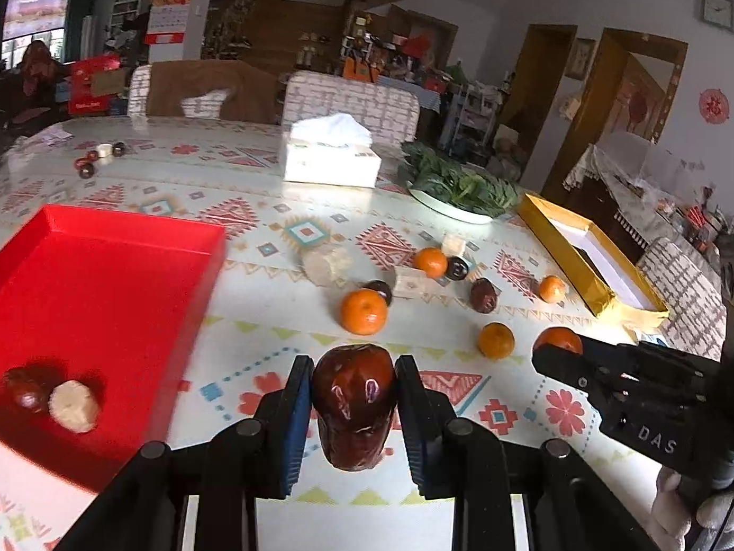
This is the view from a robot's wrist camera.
Turning the photo upside down by spinning it 180 degrees, on which side would the red box at (x=96, y=296) appear, left or right?
Right
Is the red box at (x=96, y=296) closer to the image's right edge than to its left edge?
No
